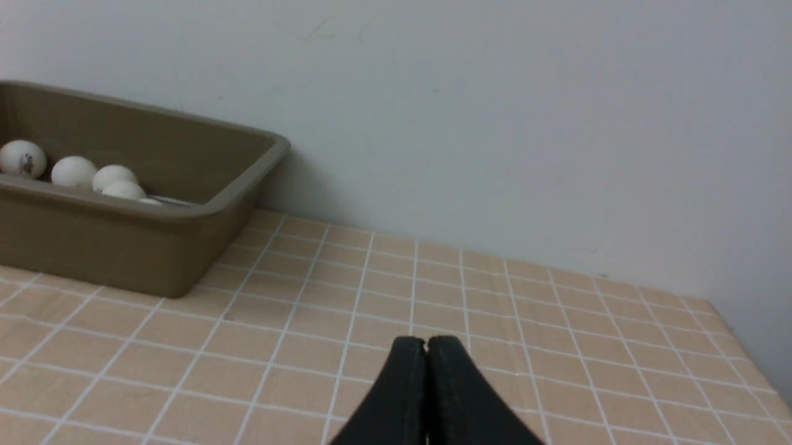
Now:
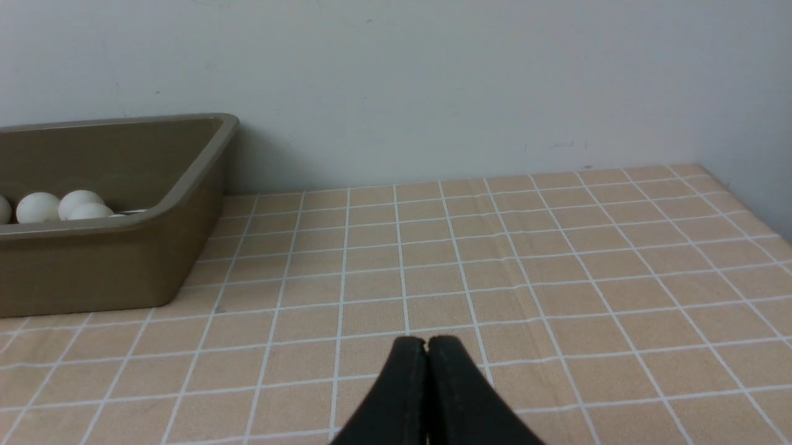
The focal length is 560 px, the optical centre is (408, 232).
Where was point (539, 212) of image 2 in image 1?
[552, 306]
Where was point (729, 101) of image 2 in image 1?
[751, 252]
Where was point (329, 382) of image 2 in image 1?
[322, 418]
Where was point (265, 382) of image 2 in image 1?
[260, 400]
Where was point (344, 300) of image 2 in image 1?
[350, 340]
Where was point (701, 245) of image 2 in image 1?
[701, 381]
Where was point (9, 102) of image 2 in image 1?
[80, 64]
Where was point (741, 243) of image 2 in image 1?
[739, 389]
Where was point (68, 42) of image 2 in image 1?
[156, 28]
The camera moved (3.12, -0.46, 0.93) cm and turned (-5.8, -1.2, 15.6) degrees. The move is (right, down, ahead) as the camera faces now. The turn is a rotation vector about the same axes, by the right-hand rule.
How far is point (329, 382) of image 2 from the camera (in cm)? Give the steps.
Match in image 1: (322, 418)
Lens distortion: small
Corrected for the turn = (322, 418) rotated by (5.8, 1.2, -15.6) degrees = (380, 371)
Parallax in x = 380 − 329 = 51 px
Pixels from centre = 380 − 408 = -28 px
Depth = (focal length × move right − pixels from centre × move ahead) ÷ parallax = (560 × 3.12 − (-28) × 0.93) ÷ 51 = (1747.2 − (-26.04)) ÷ 51 = 1773.24 ÷ 51 = 34.8 cm
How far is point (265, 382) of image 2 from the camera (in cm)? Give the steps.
Match in image 1: (260, 400)
Lens distortion: small
Corrected for the turn = (260, 400) rotated by (5.8, 1.2, -15.6) degrees = (318, 371)
Parallax in x = 318 − 265 = 53 px
Pixels from centre = 318 − 408 = -90 px
Depth = (focal length × move right − pixels from centre × move ahead) ÷ parallax = (560 × 3.12 − (-90) × 0.93) ÷ 53 = (1747.2 − (-83.7)) ÷ 53 = 1830.9 ÷ 53 = 34.5 cm
